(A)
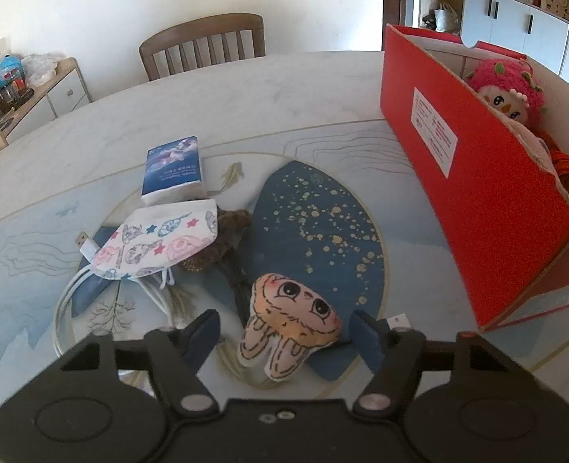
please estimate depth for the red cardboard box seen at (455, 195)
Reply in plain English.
16.5 cm, roughly.
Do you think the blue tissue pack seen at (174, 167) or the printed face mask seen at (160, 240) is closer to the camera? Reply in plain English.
The closer one is the printed face mask.
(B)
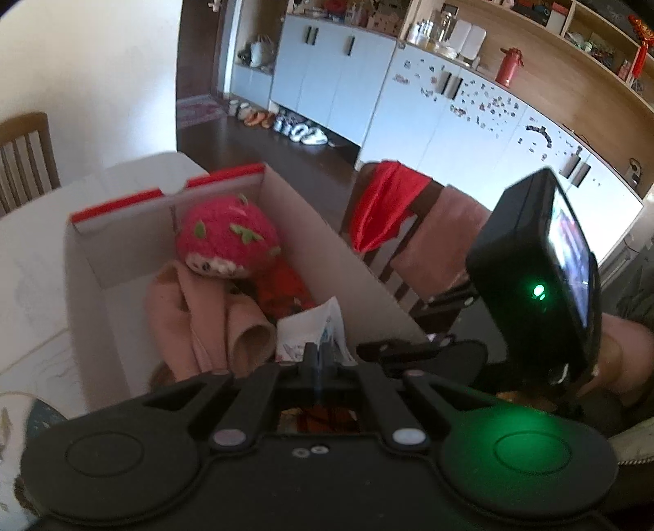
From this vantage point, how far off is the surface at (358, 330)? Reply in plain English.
Roughly 24.2 cm from the viewpoint.
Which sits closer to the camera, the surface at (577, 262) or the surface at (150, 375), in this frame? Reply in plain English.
The surface at (577, 262), I think.
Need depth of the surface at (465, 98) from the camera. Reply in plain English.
Its depth is about 119.9 cm.
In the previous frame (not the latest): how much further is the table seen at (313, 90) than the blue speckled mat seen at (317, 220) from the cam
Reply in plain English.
Around 14.2 cm deeper.
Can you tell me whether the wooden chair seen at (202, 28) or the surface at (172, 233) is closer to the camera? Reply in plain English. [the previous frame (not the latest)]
Looks like the surface at (172, 233).
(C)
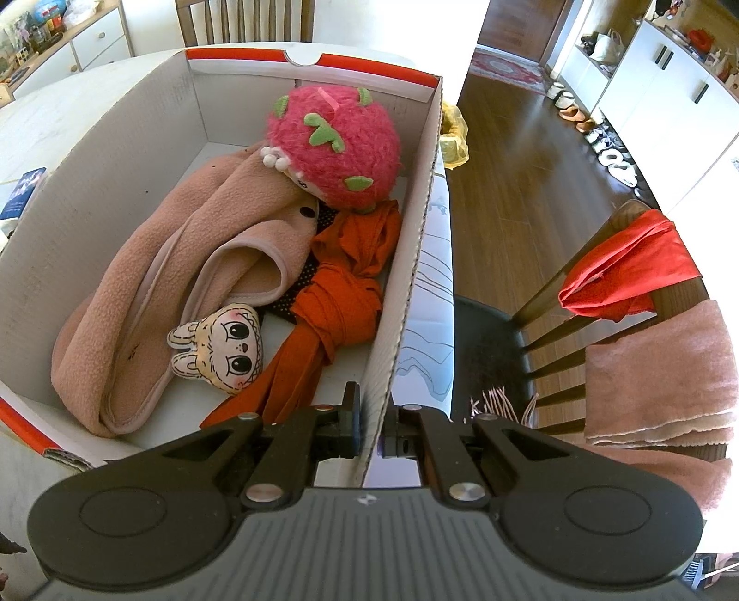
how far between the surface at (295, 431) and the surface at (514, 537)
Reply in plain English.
Looks like 5.5 cm.
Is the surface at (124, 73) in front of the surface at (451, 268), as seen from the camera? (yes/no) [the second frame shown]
No
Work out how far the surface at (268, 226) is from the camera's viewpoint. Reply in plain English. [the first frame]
About 21.0 cm from the camera.
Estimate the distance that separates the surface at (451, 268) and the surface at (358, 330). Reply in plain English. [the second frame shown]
Around 31.9 cm, point to point.
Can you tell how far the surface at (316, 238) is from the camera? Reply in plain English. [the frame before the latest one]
Somewhere near 25.6 cm.
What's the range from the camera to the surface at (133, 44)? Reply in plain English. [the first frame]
About 85.6 cm.
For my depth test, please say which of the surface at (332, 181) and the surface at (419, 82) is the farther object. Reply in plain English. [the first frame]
My answer is the surface at (332, 181).
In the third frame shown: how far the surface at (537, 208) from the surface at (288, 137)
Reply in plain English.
Around 131.6 cm, point to point.
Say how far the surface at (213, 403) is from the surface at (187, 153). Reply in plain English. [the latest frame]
Close to 21.7 cm.
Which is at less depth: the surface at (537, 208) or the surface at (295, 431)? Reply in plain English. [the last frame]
That would be the surface at (295, 431).
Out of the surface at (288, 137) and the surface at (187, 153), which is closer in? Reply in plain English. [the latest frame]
The surface at (288, 137) is in front.
